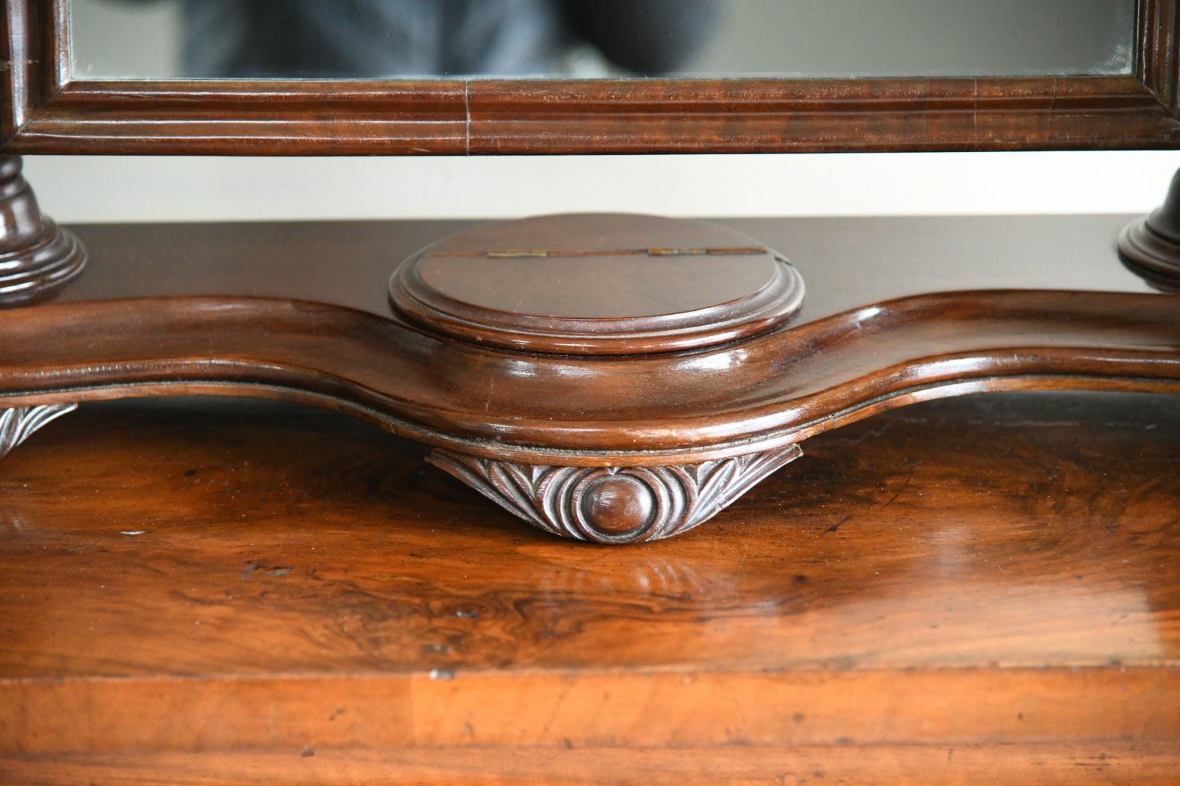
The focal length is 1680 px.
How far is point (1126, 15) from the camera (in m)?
0.81
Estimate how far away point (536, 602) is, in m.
0.72
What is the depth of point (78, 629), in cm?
70.5
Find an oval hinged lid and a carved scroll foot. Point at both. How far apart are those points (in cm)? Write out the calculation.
Oval hinged lid: at (595, 284), depth ~ 76.5 cm
Carved scroll foot: at (614, 491), depth ~ 73.0 cm
Gap across the image ~ 9.2 cm
Depth gap = 76.5 - 73.0 = 3.5 cm
Total distance = sqrt(gap across the image**2 + depth gap**2) = sqrt(9.2**2 + 3.5**2) = 9.8 cm
